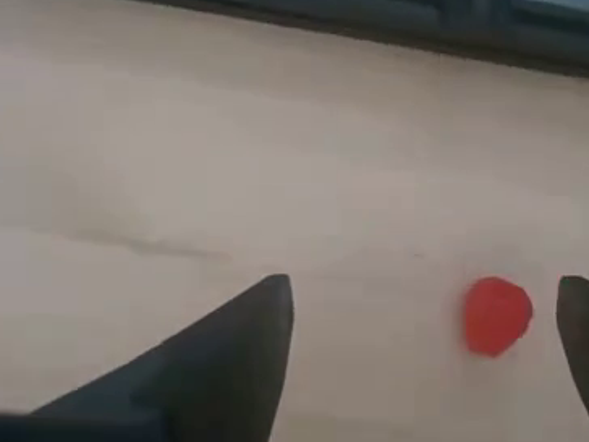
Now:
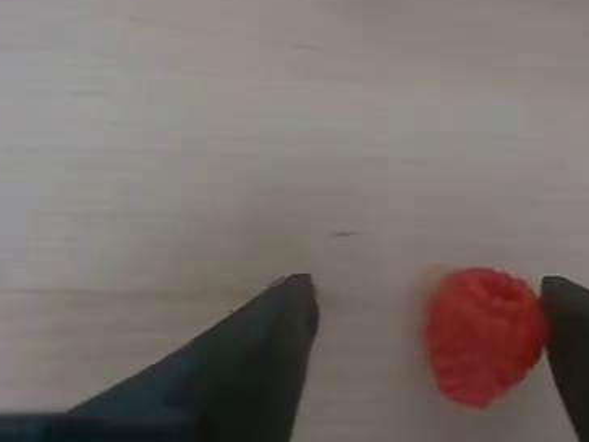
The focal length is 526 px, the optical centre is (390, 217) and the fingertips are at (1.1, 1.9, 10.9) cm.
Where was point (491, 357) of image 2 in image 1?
[500, 327]
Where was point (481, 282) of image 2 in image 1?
[496, 285]
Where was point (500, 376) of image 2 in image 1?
[506, 339]
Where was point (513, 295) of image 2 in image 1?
[514, 293]
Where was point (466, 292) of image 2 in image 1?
[487, 289]
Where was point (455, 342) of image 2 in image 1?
[478, 318]
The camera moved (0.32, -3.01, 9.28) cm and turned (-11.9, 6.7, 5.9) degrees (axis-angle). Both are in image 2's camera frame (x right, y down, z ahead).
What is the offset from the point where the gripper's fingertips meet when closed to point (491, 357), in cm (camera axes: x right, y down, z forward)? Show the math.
In image 1: (500, 327)
Lens distortion: small
Without the rotation = (500, 327) rotated by (11.9, -6.7, -5.9) degrees = (440, 207)
Disparity in y = 207 - 357 = -150 px
Pixels from centre = 207 - 217 = -10 px
Depth = (focal length * move down - pixels from centre * move ahead) / disparity = (526 * (-3.01) - (-10) * 9.28) / (-150) = (-1583.26 - (-92.8)) / (-150) = -1490.46 / (-150) = 9.9 cm
Right of the camera = (x - centre x) * depth / focal length = (491 - 390) * 9.9 / 526 = 1.9 cm
Down from the camera = (y - centre y) * depth / focal length = (357 - 217) * 9.9 / 526 = 2.6 cm
Offset = (right, down, depth) - fingertips = (1.9, 2.6, 9.9) - (1.1, 1.9, 10.9) = (0.8, 0.7, -1.0) cm
If I closed now, would that point be between the fingertips? yes
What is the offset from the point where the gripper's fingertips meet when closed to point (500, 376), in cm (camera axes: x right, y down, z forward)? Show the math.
In image 1: (506, 339)
Lens distortion: small
Without the rotation = (506, 339) rotated by (11.9, -6.7, -5.9) degrees = (447, 218)
Disparity in y = 218 - 376 = -158 px
Pixels from centre = 218 - 217 = 1 px
Depth = (focal length * move down - pixels from centre * move ahead) / disparity = (526 * (-3.01) - 1 * 9.28) / (-158) = (-1583.26 - 9.28) / (-158) = -1592.54 / (-158) = 10.1 cm
Right of the camera = (x - centre x) * depth / focal length = (500 - 390) * 10.1 / 526 = 2.1 cm
Down from the camera = (y - centre y) * depth / focal length = (376 - 217) * 10.1 / 526 = 3.1 cm
Offset = (right, down, depth) - fingertips = (2.1, 3.1, 10.1) - (1.1, 1.9, 10.9) = (1.0, 1.2, -0.8) cm
If I closed now, would that point be between the fingertips? yes
